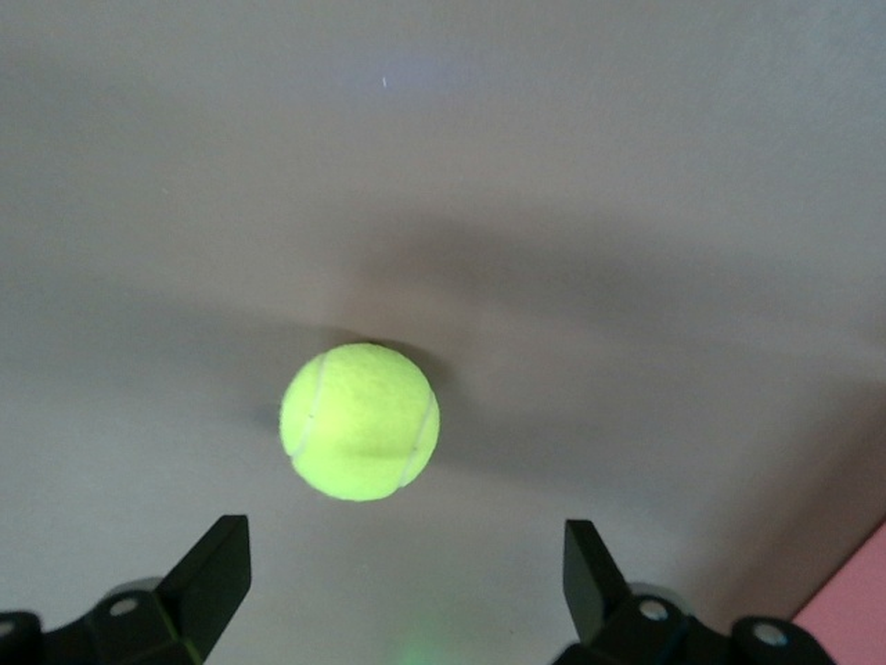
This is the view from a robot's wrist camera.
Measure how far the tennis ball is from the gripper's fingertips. approx. 39mm
